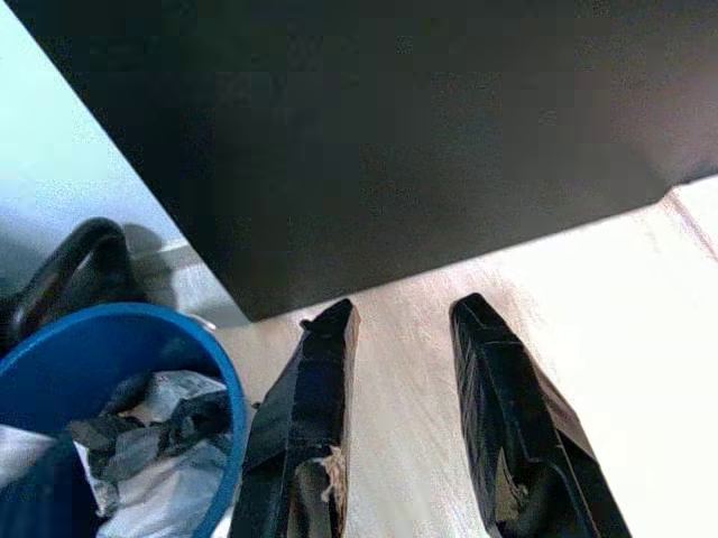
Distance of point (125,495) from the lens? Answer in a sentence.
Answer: Measured from the camera, point (125,495) is 49.6 centimeters away.
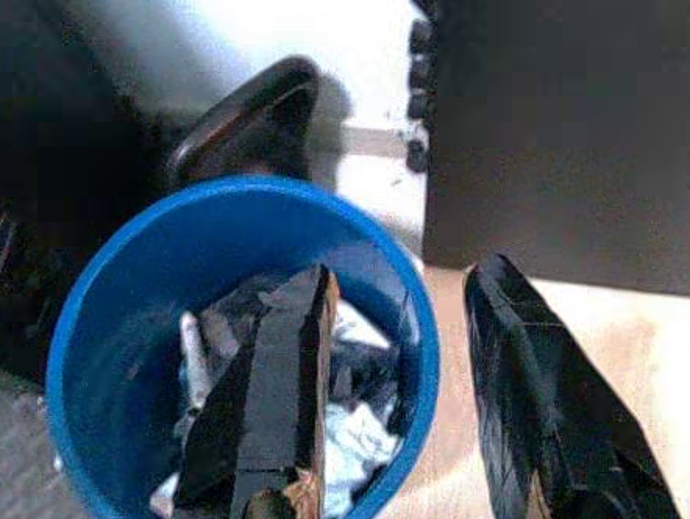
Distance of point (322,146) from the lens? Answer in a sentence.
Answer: Measured from the camera, point (322,146) is 88.9 centimeters away.
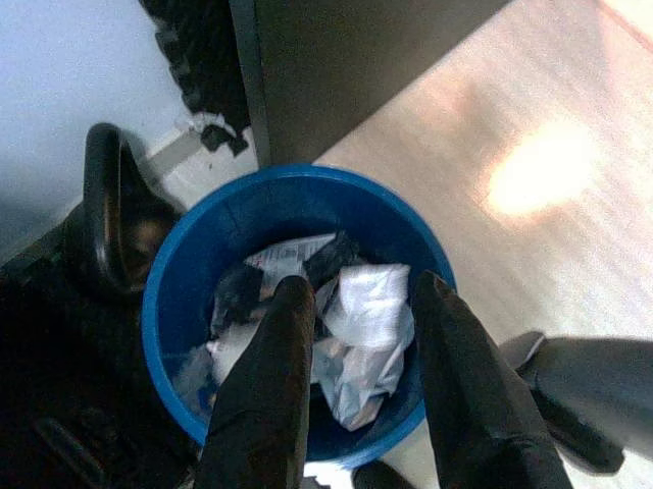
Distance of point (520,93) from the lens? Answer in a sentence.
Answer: Measured from the camera, point (520,93) is 86.0 centimeters away.
